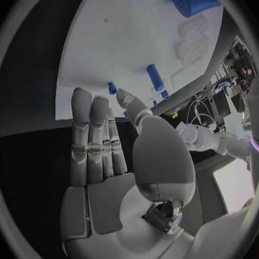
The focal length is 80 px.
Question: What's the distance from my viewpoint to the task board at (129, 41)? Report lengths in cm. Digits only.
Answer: 7.6

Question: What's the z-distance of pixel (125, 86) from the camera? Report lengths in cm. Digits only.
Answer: 15.8

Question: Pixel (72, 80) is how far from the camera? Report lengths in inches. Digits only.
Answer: 3.5

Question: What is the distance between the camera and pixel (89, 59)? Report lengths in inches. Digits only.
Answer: 3.0

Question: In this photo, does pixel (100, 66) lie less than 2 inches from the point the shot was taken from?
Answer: no

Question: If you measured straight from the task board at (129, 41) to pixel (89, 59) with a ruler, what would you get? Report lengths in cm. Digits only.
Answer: 5.5

